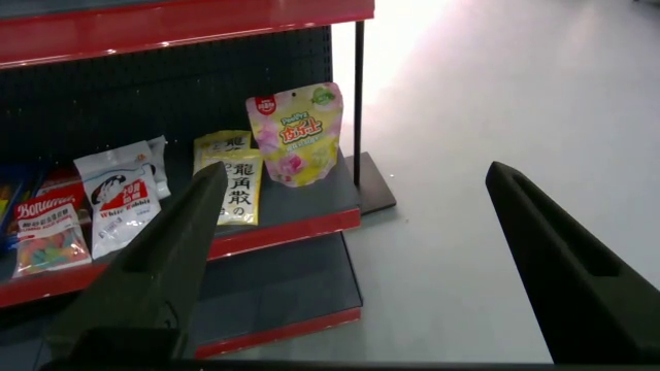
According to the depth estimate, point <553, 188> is 4.6 feet from the camera.
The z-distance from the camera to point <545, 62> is 6.2 feet.
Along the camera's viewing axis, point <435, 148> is 4.8 feet out.
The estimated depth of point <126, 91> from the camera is 2.3 feet.
